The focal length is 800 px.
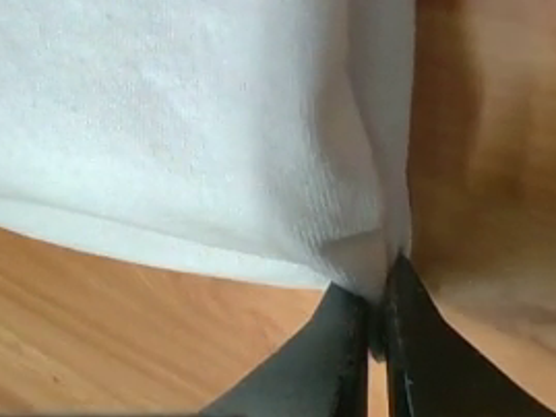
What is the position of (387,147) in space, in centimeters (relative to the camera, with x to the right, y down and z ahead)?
(1.7, -0.9, 12.3)

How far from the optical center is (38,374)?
0.299m

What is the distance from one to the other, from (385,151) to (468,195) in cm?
1.7

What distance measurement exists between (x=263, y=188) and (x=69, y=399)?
0.628 feet

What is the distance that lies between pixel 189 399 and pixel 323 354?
0.149 m

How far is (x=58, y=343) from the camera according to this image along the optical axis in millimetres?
270

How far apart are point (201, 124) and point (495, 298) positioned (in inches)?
2.32

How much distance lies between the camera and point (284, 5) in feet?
0.367

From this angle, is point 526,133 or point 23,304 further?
point 23,304

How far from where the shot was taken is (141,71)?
138 mm

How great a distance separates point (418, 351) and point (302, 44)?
1.80 inches

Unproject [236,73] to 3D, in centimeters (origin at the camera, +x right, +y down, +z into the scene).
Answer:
(-0.6, -2.1, 12.5)

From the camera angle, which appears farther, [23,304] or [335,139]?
[23,304]

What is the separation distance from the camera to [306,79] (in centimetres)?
11.5

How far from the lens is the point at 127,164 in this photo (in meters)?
0.151

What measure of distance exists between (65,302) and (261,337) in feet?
0.258

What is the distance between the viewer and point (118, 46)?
5.45 inches

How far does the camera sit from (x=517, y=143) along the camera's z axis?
0.117 meters

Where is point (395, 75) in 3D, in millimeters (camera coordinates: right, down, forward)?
(17, -19, 115)

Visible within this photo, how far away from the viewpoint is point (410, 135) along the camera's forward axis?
128 mm
